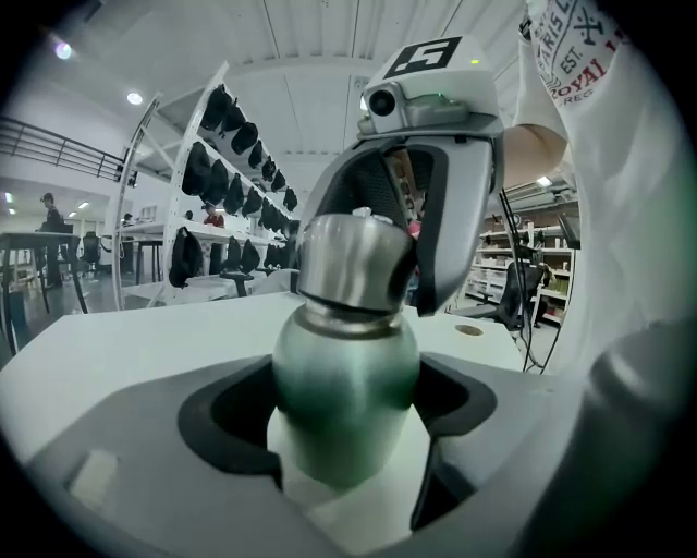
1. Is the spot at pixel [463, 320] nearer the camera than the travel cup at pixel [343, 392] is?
No
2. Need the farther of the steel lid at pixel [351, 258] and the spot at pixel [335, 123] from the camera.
The spot at pixel [335, 123]
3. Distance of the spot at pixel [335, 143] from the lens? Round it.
255 cm
